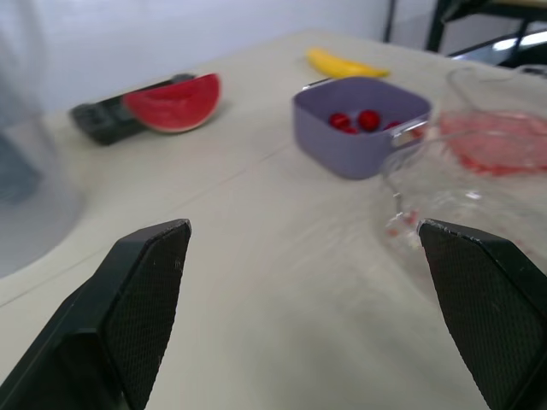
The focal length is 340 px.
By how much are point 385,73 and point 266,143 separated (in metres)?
0.301

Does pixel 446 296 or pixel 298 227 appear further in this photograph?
pixel 298 227

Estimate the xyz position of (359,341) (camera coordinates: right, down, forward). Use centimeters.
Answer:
(6.3, 10.1, 24.8)

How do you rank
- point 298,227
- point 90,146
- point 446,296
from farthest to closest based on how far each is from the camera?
point 90,146
point 298,227
point 446,296

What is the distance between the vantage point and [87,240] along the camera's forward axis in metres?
0.347

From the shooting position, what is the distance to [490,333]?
0.069 metres

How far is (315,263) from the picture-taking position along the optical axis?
30.7 cm

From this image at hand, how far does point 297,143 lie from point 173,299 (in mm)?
385

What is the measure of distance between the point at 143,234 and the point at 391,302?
0.789ft

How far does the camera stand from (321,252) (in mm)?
317

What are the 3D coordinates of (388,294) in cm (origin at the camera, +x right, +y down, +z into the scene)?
(9.4, 7.5, 27.9)

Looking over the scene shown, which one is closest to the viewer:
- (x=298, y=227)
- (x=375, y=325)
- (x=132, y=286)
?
(x=132, y=286)

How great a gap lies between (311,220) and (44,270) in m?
0.264

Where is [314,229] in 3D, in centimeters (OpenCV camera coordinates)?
(4.0, 2.5, 34.0)

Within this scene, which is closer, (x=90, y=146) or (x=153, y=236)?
(x=153, y=236)

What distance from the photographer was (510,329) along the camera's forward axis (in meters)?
0.063

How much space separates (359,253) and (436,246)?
0.747 ft

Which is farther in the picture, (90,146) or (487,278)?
(90,146)

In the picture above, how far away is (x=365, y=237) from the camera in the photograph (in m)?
0.327

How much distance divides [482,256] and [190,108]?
47.9cm

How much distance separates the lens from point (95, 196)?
15.83 inches

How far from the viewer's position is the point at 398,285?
28.2 cm

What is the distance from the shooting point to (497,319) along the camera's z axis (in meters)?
0.067
